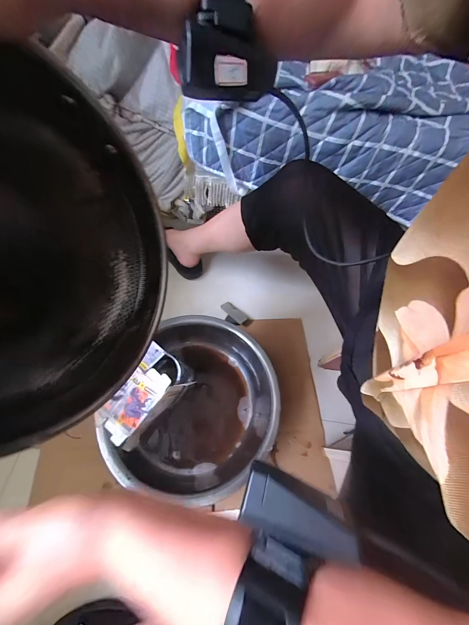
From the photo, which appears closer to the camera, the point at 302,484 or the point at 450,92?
the point at 302,484

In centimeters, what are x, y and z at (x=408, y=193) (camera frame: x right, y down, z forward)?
(41.0, -28.0, 57.7)

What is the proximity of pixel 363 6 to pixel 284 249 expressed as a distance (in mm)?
354

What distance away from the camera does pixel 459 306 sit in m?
0.169

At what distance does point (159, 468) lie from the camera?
0.504 meters

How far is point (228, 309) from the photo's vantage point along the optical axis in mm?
708

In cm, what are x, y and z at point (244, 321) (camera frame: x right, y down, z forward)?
(2.8, 2.6, 67.1)

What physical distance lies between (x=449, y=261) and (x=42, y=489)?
69.1cm

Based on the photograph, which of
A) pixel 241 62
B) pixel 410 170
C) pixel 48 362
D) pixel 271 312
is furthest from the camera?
pixel 271 312

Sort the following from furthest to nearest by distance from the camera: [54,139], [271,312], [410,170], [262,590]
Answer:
[271,312] > [410,170] > [54,139] > [262,590]

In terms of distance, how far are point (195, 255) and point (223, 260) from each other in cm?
7.9

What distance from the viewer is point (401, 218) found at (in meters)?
0.631

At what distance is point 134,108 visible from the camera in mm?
583

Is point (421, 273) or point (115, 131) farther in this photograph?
point (115, 131)

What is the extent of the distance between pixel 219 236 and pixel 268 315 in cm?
27.2

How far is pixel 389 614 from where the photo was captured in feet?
0.424

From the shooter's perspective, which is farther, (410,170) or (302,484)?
(410,170)

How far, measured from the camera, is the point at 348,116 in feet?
1.551

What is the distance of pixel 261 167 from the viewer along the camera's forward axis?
1.814 feet

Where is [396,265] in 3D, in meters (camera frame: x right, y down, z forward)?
(0.145, -0.042, 0.218)

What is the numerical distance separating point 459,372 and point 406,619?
135 millimetres

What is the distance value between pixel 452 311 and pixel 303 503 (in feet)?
0.541

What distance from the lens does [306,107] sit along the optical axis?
46.2 cm
